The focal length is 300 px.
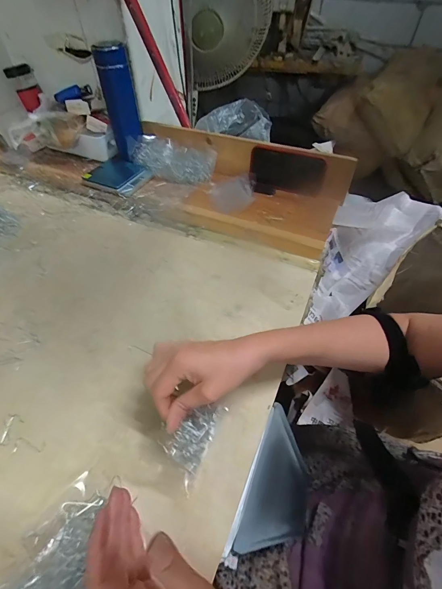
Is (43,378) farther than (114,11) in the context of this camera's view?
No

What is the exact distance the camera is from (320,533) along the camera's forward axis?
40.4 centimetres

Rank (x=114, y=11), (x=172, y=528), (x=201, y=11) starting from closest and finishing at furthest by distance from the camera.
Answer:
1. (x=172, y=528)
2. (x=114, y=11)
3. (x=201, y=11)

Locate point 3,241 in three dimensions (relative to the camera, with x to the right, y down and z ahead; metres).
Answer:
(-0.389, -0.095, 0.538)

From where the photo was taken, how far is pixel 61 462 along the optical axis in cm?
31.2

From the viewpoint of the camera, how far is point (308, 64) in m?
1.33

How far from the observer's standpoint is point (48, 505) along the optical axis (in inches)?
11.30

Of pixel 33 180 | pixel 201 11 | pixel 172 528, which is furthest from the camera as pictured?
pixel 201 11

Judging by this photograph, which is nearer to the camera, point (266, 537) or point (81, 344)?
point (266, 537)

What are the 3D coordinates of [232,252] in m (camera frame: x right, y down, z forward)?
(0.020, -0.073, 0.527)

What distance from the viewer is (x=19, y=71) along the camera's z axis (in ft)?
2.20

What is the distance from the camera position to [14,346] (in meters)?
0.40

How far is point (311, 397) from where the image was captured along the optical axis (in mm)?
720

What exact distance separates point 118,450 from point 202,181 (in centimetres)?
53.6

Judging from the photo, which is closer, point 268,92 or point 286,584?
point 286,584

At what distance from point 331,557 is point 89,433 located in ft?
1.11

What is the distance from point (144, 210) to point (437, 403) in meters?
0.61

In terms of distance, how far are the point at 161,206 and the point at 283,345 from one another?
413 mm

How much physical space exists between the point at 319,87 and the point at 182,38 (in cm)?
115.4

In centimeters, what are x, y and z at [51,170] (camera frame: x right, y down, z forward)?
(-38.6, -28.2, 68.6)

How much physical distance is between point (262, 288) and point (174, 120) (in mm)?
495

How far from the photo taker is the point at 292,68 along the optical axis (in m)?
1.42

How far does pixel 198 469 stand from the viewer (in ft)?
0.99
